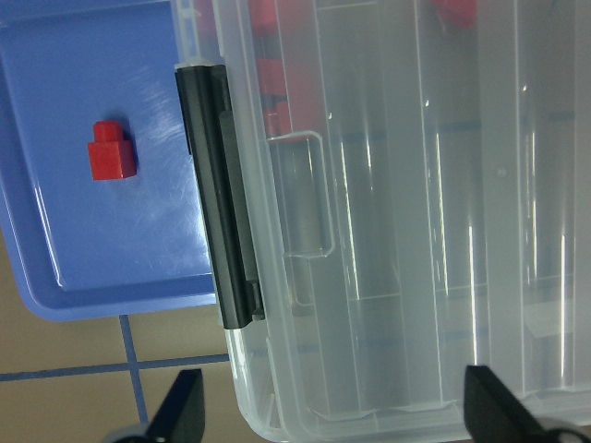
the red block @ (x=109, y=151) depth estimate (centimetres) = 41.1
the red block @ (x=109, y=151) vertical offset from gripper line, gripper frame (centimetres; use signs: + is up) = +9.7
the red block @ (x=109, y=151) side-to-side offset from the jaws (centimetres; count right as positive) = -19.6
